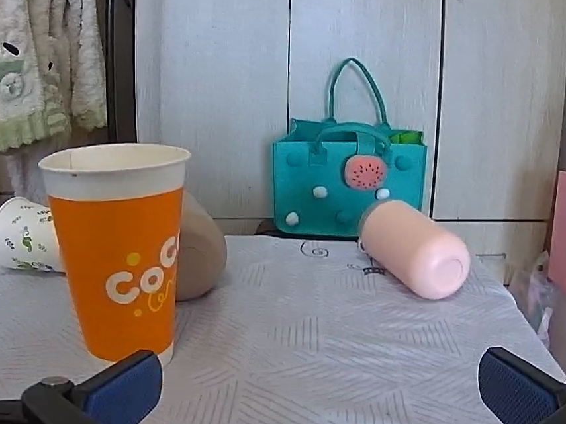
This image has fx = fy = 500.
1. Pushing the orange cup @ (116, 254) in a straight line until it touches the pink cup @ (414, 254): which way does the orange cup @ (116, 254) travel in the camera's view, right or left? Format: JSON
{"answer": "right"}
2. Seen from the camera, is the motion right or left when the hand shifts sideways from where the pink cup @ (414, 254) is to where the orange cup @ (116, 254) is? Format: JSON
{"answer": "left"}
3. With one ping from a sonar on the camera, would it pick up the echo off the orange cup @ (116, 254) before the one off the pink cup @ (414, 254)? Format: JSON
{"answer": "yes"}
4. To make the pink cup @ (414, 254) as far from the camera as the orange cup @ (116, 254), which way would the pink cup @ (414, 254) need to move, away from the camera or toward the camera? Format: JSON
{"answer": "toward the camera"}
